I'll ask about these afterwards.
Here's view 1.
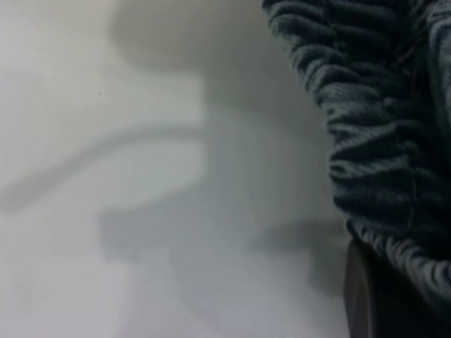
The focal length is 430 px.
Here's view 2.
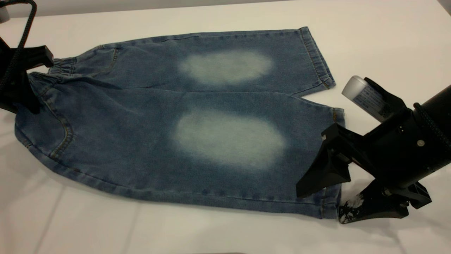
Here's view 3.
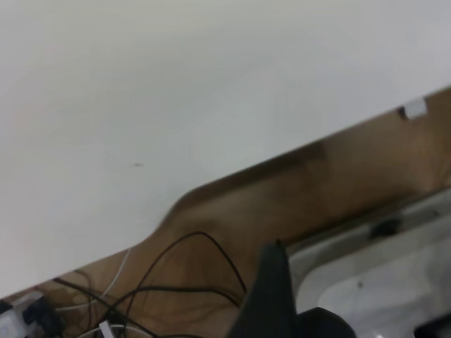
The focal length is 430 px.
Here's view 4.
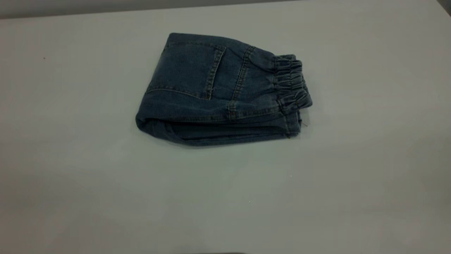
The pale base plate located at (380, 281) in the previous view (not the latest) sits 38 cm from the camera.
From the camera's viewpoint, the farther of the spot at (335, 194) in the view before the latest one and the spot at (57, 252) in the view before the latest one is the spot at (335, 194) in the view before the latest one.
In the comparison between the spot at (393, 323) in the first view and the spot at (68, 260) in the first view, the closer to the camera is the spot at (393, 323) in the first view.
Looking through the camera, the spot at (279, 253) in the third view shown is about 12 cm away.
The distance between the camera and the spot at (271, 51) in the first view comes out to 15 cm.
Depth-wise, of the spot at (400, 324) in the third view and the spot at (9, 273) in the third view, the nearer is the spot at (9, 273) in the third view.
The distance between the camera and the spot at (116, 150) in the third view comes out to 34 cm.
